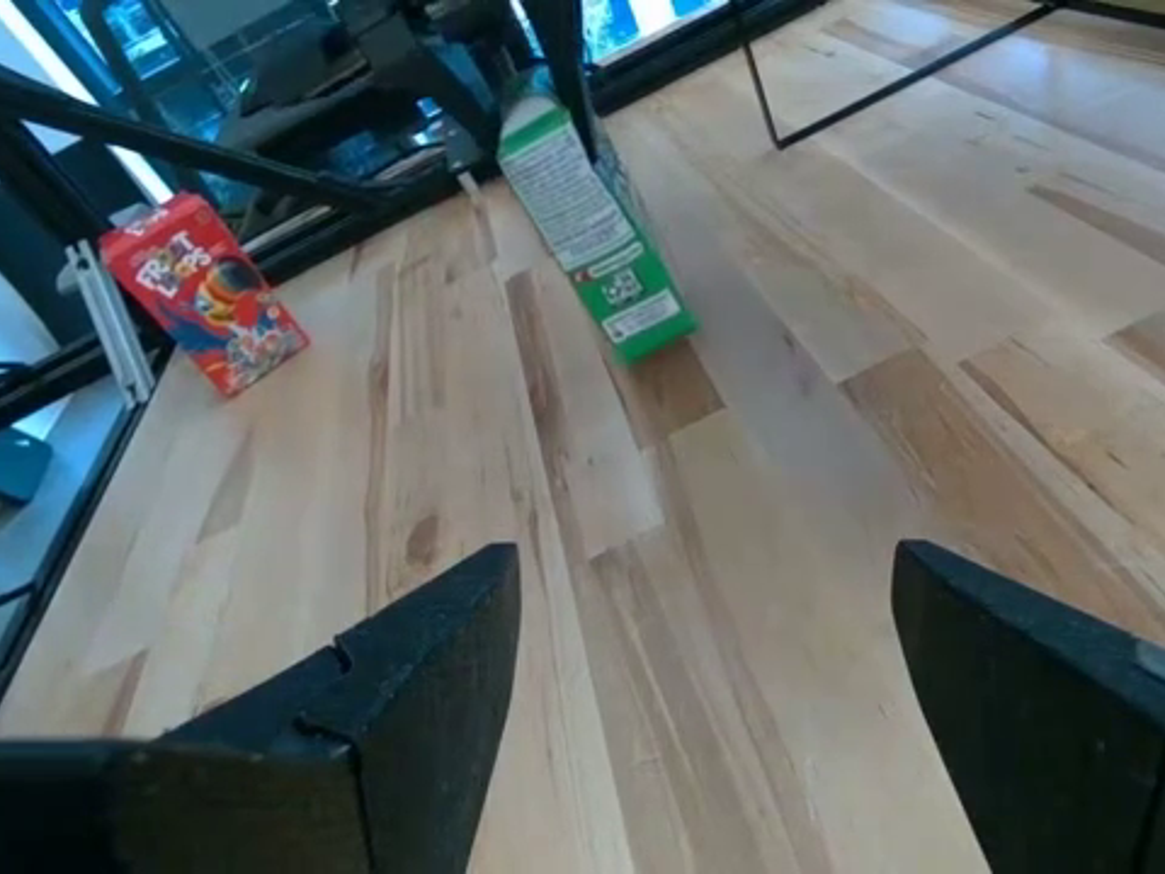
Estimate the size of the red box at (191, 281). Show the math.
Physical span ≈ 12.8 cm
Opposite edges: (144, 216), (260, 374)
Apparent span = √((260 − 144)² + (374 − 216)²) = 196 px
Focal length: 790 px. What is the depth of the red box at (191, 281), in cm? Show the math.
Distance = focal length × physical span ÷ apparent span = 790 × 12.8 ÷ 196 = 51.6 cm
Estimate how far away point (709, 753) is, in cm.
24.0
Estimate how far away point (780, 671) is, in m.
0.25
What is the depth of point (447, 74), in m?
0.32
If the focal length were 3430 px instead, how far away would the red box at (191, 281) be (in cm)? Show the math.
Distance = focal length × physical span ÷ apparent span = 3430 × 12.8 ÷ 196 = 224.0 cm
